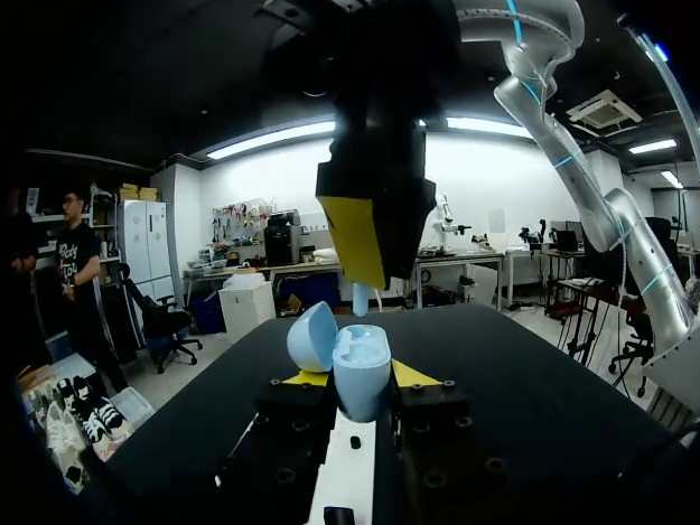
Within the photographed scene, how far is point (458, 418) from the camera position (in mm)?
63

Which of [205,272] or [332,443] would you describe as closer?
[332,443]

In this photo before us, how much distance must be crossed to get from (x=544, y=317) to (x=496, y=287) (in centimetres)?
73.9

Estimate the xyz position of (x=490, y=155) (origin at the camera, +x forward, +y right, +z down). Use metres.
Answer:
(2.774, 2.020, -1.620)

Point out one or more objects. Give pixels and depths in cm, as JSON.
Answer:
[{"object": "open earbud case", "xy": [363, 371], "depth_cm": 8.8}, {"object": "pale earbud", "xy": [360, 297], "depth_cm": 11.0}]

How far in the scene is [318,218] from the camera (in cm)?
309.6

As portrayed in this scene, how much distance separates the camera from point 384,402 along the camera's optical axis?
0.092 metres

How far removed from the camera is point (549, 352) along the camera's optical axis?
0.294 meters

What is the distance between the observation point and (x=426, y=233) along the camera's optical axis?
2.879m

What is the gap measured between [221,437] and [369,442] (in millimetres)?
189

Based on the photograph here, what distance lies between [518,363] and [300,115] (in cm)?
326.8

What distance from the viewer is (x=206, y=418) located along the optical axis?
239mm

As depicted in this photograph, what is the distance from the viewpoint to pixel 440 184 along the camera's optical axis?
289.8cm

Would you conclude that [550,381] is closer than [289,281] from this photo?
Yes

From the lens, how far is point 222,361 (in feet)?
1.395

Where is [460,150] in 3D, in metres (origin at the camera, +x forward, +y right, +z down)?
(2.839, 1.549, -1.627)

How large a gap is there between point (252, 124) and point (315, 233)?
1.829m
